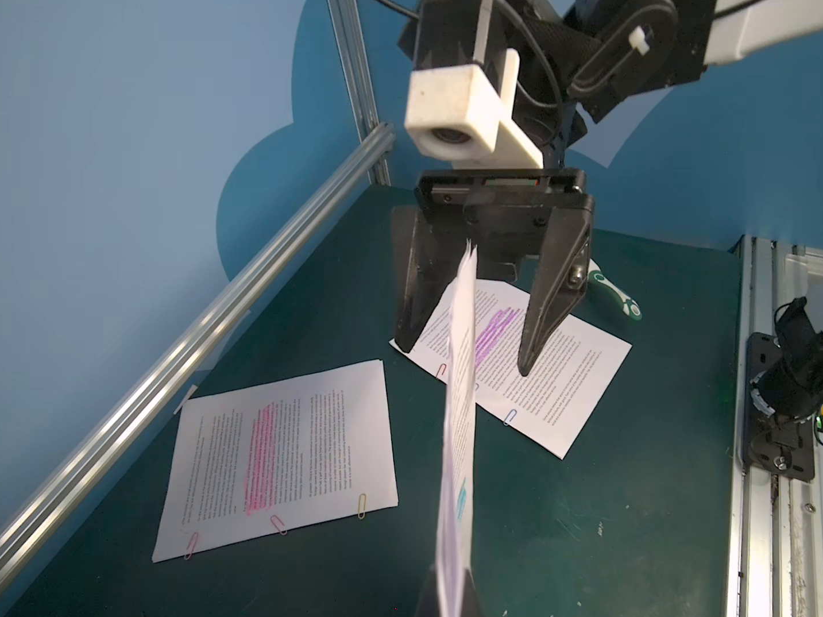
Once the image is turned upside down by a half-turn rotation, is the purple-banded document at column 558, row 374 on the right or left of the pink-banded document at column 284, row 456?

Left

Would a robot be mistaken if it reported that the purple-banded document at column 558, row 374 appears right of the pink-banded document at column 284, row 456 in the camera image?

No

